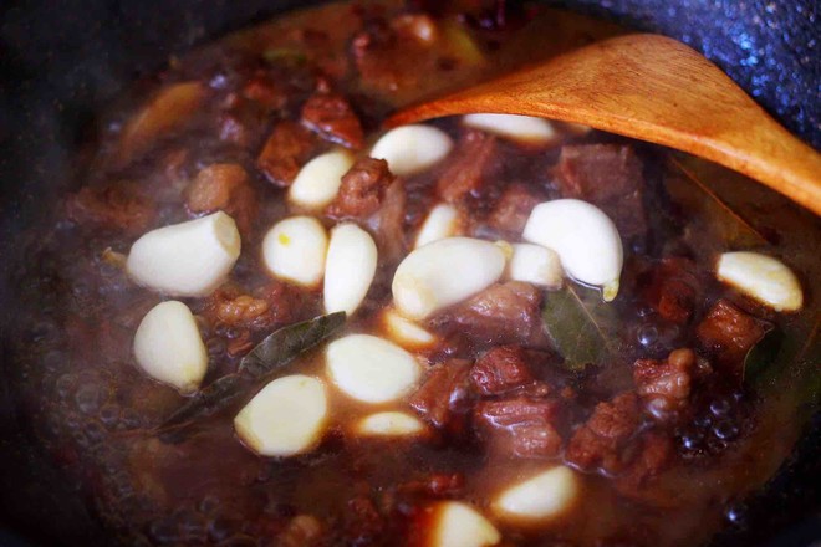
Distance between the beef chunk at x=499, y=316 and the bay leaf at x=250, y=372 please

6.1 centimeters

Now determine: the beef chunk at x=499, y=316 or the spot at x=717, y=34, which is farther from the camera?

the spot at x=717, y=34

Determine the distance from the peeled garlic clove at x=185, y=255 to the spot at x=717, y=34.

16.5 centimeters

How far away does the peeled garlic clove at x=185, y=255 sit from the point where this was shot?

30.3 centimeters

